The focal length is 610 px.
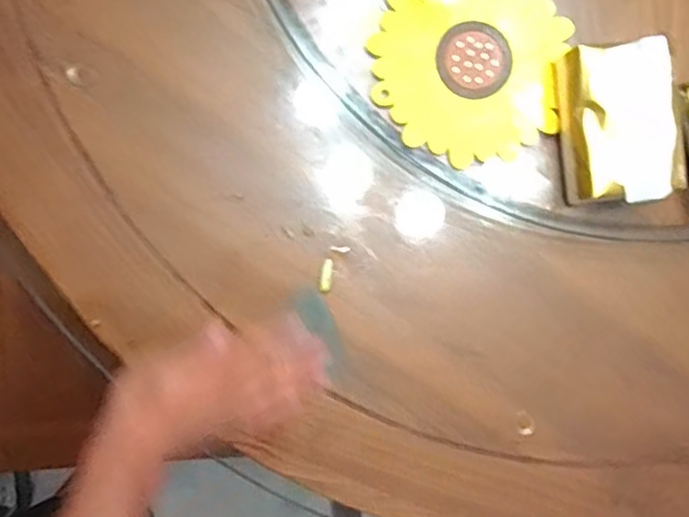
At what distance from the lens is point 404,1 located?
1.778ft

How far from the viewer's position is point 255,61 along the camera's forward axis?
1.859 ft

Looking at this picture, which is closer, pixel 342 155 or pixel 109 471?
pixel 109 471

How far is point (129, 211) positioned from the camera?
588mm

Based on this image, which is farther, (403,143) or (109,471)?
(403,143)

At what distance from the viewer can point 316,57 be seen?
555 mm

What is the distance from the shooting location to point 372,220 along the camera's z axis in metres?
0.582

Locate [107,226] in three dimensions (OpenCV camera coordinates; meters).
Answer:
(-0.217, -0.031, 0.587)

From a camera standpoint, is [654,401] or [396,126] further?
[654,401]

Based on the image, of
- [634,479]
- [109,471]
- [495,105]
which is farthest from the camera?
[634,479]

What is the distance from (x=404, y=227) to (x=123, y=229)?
0.859 ft

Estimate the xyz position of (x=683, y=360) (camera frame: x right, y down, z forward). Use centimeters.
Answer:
(35.2, 10.7, 60.7)

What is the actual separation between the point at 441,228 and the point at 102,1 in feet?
1.251

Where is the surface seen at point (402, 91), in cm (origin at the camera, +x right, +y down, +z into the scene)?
(5.3, -15.2, 54.6)

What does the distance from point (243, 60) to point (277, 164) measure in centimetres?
9.9

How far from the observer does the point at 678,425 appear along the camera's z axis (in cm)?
60.6

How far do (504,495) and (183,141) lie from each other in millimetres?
463

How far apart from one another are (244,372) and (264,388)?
0.077 ft

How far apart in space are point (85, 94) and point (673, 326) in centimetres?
62.3

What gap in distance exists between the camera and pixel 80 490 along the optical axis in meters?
0.458

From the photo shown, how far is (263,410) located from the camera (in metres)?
0.568

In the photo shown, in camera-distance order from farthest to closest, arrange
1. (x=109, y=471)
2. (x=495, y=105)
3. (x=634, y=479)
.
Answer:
(x=634, y=479), (x=495, y=105), (x=109, y=471)

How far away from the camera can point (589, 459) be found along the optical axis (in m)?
0.597
